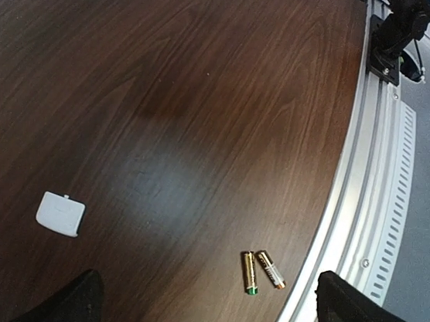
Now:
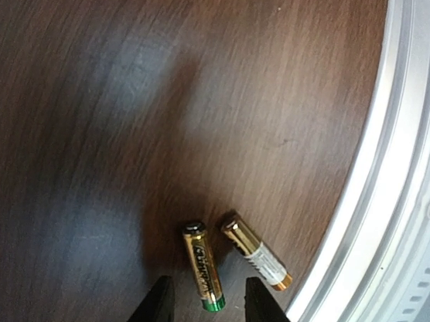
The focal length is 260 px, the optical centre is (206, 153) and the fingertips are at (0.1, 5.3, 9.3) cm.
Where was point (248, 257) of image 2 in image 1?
[267, 268]
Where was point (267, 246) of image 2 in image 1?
[275, 265]
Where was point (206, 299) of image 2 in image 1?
[251, 287]
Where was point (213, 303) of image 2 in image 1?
[253, 290]
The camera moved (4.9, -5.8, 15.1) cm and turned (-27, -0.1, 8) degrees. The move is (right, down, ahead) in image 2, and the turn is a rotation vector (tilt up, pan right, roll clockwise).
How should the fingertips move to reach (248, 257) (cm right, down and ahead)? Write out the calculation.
In image 1: (267, 268)
Lens distortion: too large to triangulate
Estimated depth ≈ 10.3 cm
Right of the camera ≈ 1.8 cm
Down from the camera ≈ 4.4 cm
From the fingertips = (right, down, depth) - fingertips = (1.8, 4.4, 10.3) - (0.1, 5.3, 9.3) = (1.7, -0.9, 1.0) cm
Between the fingers? maybe
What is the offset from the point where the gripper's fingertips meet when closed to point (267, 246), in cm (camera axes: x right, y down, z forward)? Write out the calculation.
In image 1: (275, 265)
Lens distortion: too large to triangulate
Estimated depth ≈ 10.8 cm
Right of the camera ≈ 2.7 cm
Down from the camera ≈ 4.1 cm
From the fingertips = (right, down, depth) - fingertips = (2.7, 4.1, 10.8) - (0.1, 5.3, 9.3) = (2.6, -1.2, 1.5) cm
Between the fingers? no
